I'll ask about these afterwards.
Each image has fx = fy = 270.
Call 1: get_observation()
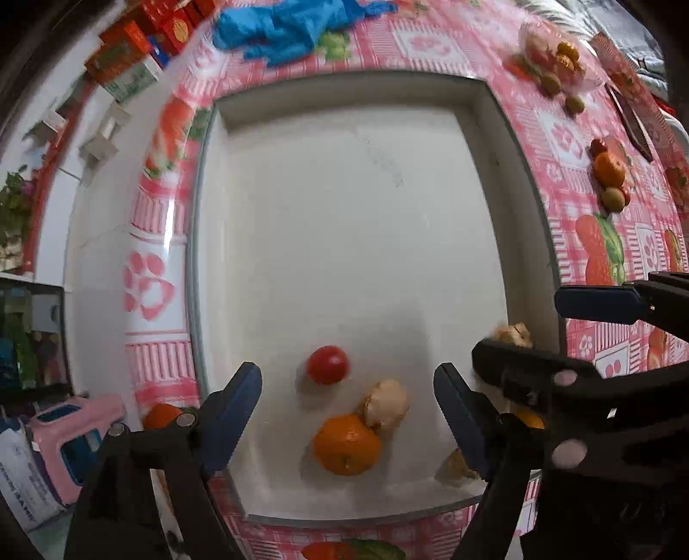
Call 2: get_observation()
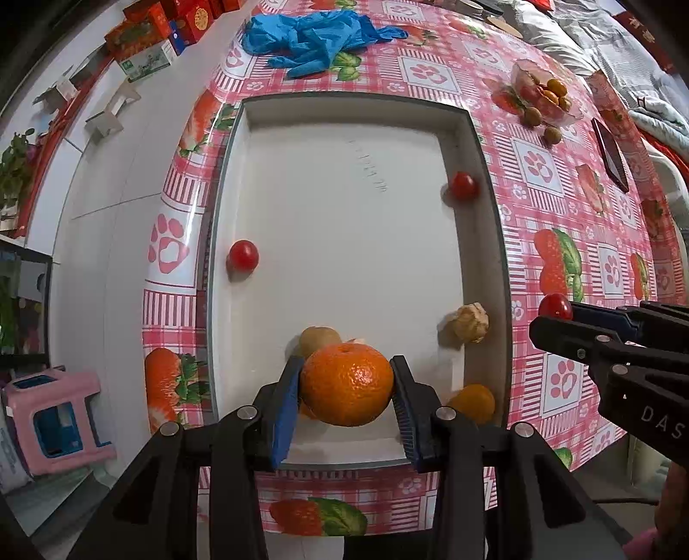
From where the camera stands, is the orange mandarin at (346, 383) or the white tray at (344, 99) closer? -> the orange mandarin
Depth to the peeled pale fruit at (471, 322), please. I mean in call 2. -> around 7.0 inches
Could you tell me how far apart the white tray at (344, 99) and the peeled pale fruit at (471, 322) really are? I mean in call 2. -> around 8.4 inches
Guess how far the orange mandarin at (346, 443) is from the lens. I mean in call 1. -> around 4.9 inches
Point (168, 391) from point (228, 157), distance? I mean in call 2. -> around 7.4 inches
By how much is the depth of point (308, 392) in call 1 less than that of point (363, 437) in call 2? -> 1.2 inches
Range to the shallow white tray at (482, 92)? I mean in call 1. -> around 5.8 inches
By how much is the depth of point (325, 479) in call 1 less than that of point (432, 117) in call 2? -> 2.3 inches
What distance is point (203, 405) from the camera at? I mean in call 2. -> around 7.0 inches
